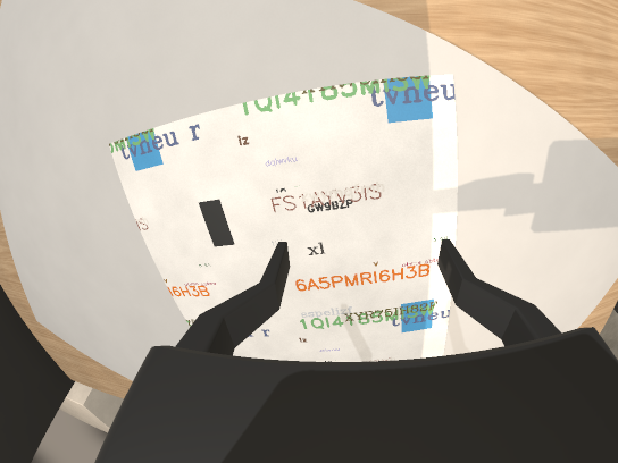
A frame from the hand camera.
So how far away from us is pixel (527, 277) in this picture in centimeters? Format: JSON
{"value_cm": 17.9}
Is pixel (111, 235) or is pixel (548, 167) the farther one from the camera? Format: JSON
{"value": "pixel (111, 235)"}
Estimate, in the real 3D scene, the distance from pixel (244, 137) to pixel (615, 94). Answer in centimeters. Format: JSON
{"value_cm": 24.5}
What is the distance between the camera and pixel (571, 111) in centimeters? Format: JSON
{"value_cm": 11.9}
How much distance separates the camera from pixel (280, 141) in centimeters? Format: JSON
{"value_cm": 15.0}
